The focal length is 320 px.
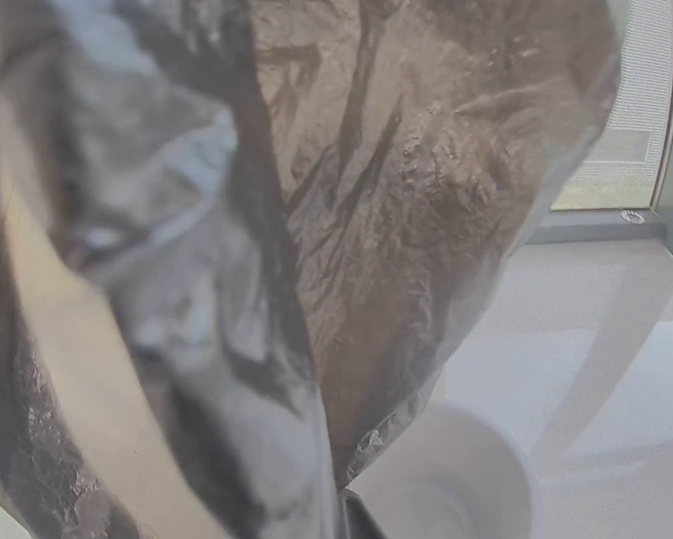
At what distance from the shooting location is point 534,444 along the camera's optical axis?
1.402ft

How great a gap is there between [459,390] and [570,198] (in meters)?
0.68

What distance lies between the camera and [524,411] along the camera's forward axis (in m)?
0.48

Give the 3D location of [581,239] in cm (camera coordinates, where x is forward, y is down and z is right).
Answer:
(77.7, -10.6, 68.0)

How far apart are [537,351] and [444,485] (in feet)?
1.13

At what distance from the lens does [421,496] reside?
0.39 metres

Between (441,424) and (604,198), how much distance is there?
0.91 meters

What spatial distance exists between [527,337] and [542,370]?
86 millimetres

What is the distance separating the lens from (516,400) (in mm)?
498

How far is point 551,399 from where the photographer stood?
1.577ft

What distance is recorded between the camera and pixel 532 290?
2.297ft

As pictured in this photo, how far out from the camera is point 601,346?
532 mm

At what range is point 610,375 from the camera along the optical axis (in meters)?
0.48

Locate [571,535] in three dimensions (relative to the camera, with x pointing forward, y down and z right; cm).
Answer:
(29.8, 36.1, 34.8)

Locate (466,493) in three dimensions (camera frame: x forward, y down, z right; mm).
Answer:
(347, 291, 179)

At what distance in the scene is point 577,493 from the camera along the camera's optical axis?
0.34 meters
